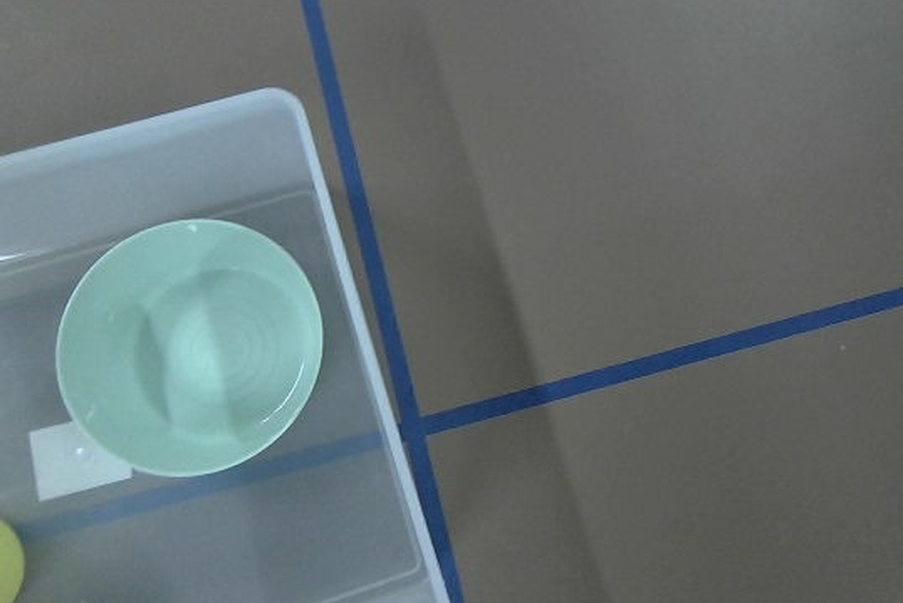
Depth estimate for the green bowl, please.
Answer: 0.404 metres
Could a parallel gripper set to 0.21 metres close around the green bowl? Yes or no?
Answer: Yes
